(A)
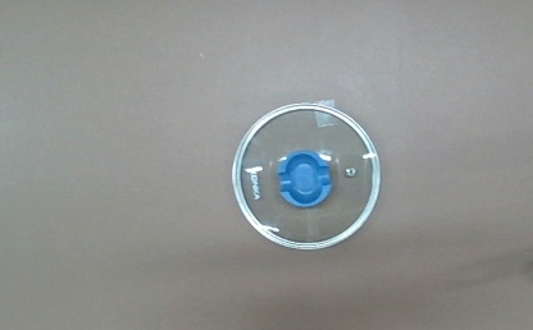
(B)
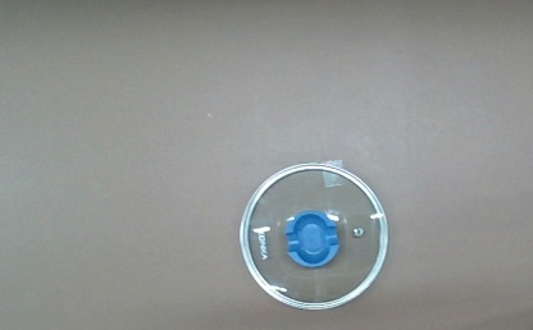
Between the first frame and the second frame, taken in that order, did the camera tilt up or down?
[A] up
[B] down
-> A
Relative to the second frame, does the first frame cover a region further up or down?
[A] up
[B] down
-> B
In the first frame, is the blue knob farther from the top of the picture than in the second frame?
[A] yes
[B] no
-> B
